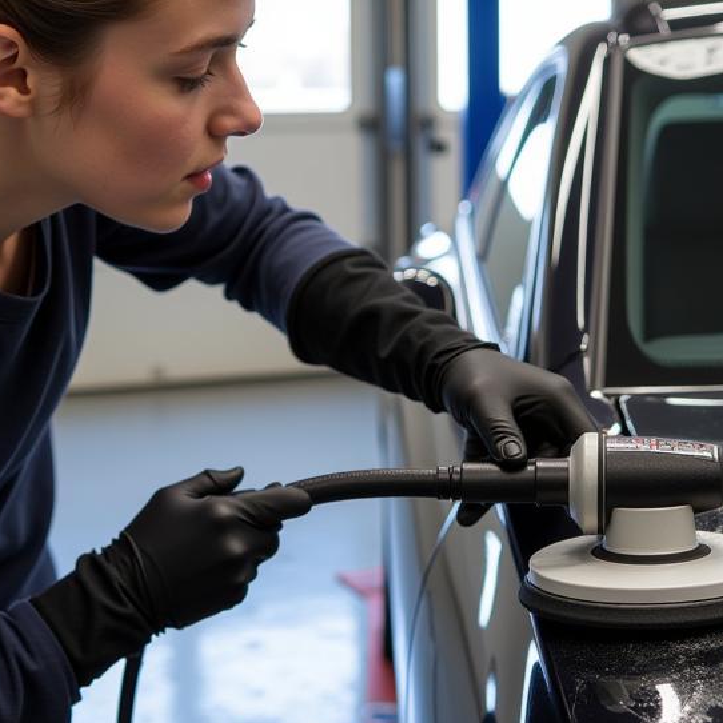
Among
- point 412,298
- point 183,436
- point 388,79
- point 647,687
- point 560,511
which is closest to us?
point 647,687

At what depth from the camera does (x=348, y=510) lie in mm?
4293

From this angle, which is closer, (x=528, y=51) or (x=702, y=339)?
(x=702, y=339)

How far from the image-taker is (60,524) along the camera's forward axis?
4109 mm

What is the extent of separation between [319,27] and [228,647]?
427 cm

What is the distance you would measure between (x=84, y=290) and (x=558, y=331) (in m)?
0.49

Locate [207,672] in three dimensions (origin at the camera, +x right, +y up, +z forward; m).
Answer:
(-0.36, -0.73, 2.99)

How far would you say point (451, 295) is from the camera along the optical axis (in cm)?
156

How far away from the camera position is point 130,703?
1.17 metres

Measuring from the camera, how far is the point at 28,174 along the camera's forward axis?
39.1 inches

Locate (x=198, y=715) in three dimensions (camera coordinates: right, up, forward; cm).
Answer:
(-36, -77, 279)

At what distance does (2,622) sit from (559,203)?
785 millimetres

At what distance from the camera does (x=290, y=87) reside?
21.9ft

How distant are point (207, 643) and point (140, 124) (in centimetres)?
240

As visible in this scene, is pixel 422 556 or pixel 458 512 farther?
pixel 422 556

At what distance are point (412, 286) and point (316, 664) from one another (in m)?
1.70

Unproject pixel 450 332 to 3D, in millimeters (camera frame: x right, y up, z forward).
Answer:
(89, 29, 1289)

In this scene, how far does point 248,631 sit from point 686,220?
193cm

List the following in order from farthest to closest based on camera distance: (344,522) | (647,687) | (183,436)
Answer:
(183,436), (344,522), (647,687)

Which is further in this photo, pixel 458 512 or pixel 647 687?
pixel 458 512

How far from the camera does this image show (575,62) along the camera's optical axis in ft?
5.45

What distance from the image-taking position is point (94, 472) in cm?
480

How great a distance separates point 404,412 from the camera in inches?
73.5
